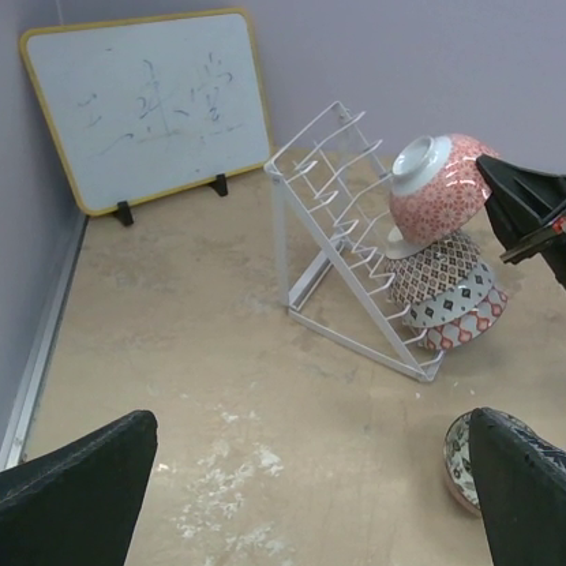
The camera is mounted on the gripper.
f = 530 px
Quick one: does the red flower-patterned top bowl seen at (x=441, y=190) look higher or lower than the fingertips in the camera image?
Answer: higher
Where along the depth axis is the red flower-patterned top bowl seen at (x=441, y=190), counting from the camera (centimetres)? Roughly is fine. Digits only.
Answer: 46
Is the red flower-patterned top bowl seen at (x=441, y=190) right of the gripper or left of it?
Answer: right
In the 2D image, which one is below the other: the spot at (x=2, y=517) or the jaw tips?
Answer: the spot at (x=2, y=517)
